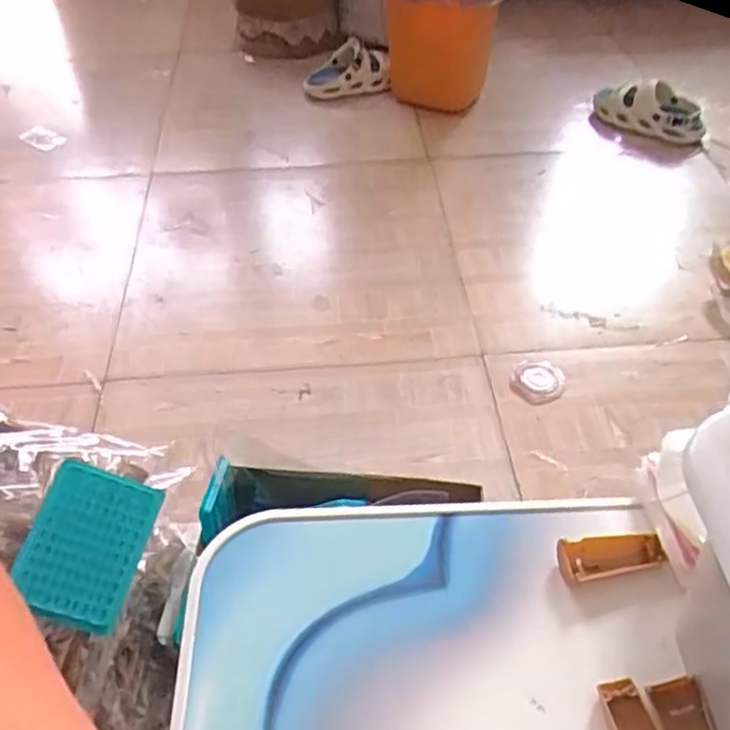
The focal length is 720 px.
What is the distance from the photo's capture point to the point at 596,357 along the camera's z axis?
1.16 metres

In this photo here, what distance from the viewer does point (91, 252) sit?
1.44m

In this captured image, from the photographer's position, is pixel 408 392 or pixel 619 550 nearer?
pixel 619 550

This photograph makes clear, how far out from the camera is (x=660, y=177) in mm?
1616

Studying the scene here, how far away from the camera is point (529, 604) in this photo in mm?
327

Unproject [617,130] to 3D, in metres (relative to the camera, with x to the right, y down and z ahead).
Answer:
(0.594, -0.554, 1.693)

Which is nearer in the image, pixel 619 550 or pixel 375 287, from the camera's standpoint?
pixel 619 550

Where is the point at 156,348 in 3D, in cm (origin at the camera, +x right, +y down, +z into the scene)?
(-33.2, -2.7, 114.7)

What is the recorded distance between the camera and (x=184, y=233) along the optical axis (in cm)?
138.1

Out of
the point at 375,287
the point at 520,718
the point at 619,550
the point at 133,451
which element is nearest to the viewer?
the point at 520,718

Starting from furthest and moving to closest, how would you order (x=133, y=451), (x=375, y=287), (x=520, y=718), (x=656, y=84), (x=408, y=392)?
(x=656, y=84), (x=375, y=287), (x=408, y=392), (x=133, y=451), (x=520, y=718)

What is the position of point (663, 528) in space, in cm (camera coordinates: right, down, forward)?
(15.0, 8.2, 36.1)

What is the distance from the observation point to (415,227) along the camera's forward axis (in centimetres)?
132.1

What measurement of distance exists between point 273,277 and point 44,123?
2.584 feet

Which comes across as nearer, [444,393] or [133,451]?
[133,451]

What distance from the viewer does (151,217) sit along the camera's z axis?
1486 mm

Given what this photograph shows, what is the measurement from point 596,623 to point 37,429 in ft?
1.82

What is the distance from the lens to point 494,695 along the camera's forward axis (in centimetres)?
30.2

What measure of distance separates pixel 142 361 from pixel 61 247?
460mm

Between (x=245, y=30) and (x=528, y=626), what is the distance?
72.59 inches

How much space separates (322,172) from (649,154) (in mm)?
760

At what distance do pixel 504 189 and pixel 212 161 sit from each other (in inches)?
24.40

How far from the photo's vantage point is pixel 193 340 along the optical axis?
45.88 inches
